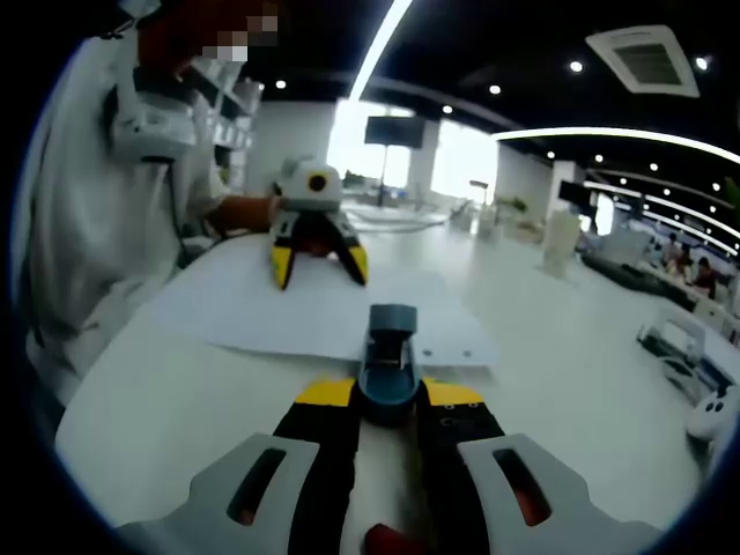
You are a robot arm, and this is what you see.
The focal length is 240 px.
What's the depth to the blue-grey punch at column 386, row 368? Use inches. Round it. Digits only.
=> 5
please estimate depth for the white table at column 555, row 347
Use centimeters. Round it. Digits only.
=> 18
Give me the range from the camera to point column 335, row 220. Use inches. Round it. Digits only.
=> 12
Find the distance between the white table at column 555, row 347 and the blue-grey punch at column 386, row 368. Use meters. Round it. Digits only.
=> 0.17
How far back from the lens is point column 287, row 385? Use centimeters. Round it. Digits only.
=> 12
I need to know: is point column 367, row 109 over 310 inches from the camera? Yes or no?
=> No.
